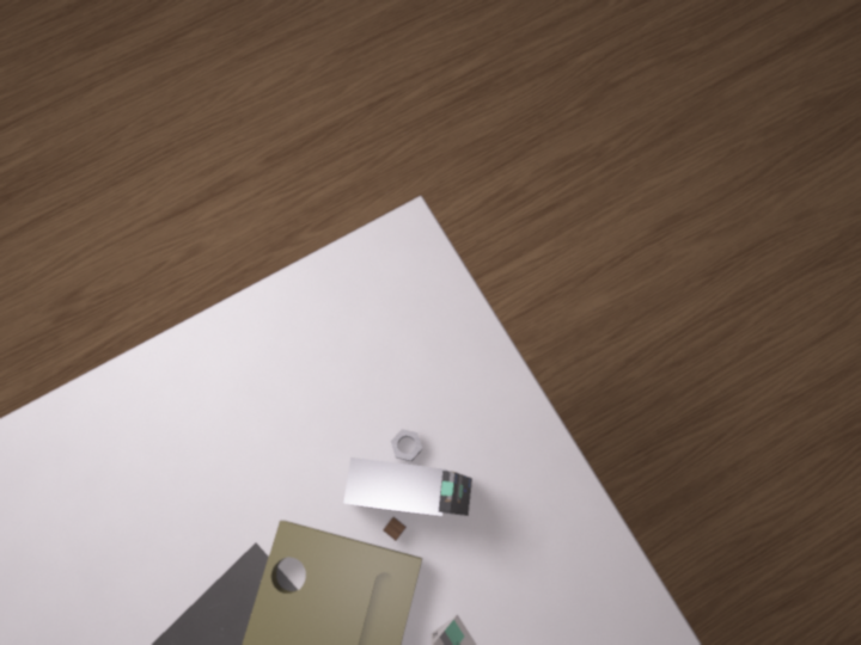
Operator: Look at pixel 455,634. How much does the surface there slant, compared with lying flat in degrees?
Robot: 67°
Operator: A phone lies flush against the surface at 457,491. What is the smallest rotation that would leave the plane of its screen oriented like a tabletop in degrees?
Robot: 73°
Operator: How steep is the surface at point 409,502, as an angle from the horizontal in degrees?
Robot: 0°
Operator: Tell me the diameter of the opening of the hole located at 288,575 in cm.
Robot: 4 centimeters
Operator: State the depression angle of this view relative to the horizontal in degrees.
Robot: 75°
